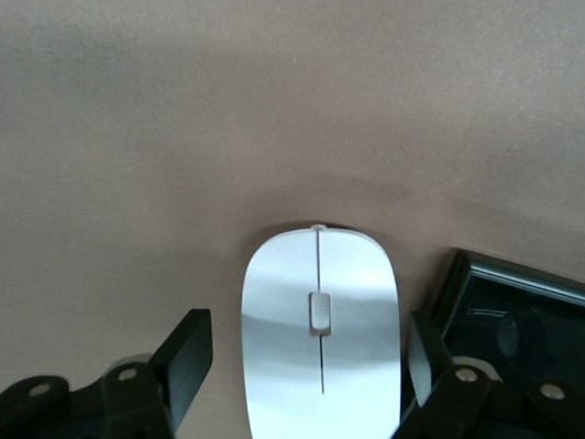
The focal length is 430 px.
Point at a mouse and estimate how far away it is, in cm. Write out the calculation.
Position in the image: (322, 351)
Endpoints: (242, 334), (399, 334)
Span in the image = 399 - 242 = 157 px
Actual span ≈ 5.5 cm
Depth = focal length * actual span / span in the image = 430 * 5.5 / 157 = 15.1 cm
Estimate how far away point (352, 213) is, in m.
0.154
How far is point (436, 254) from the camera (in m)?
0.159
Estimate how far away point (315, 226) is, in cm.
15.3
